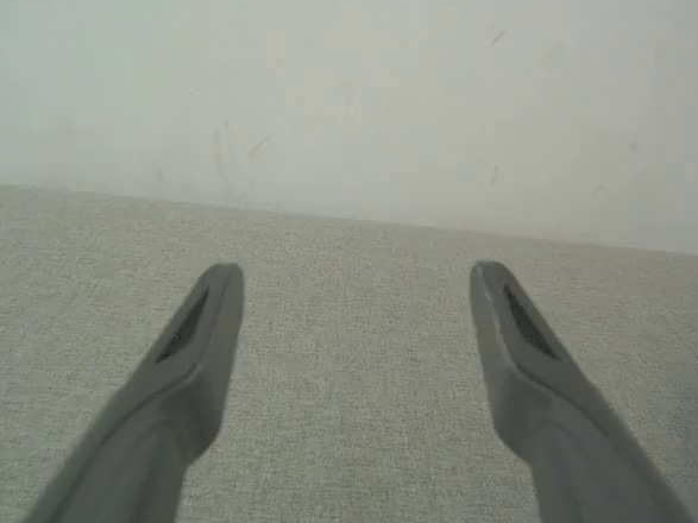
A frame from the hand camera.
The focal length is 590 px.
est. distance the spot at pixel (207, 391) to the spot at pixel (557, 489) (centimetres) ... 5
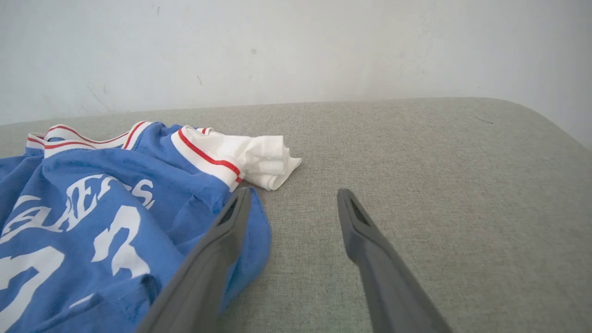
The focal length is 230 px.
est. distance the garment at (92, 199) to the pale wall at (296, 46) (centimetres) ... 37
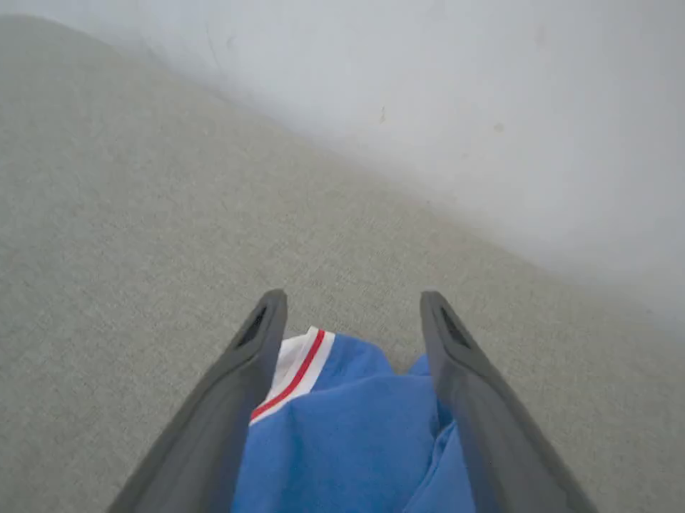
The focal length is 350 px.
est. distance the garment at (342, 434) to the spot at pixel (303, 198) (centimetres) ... 21
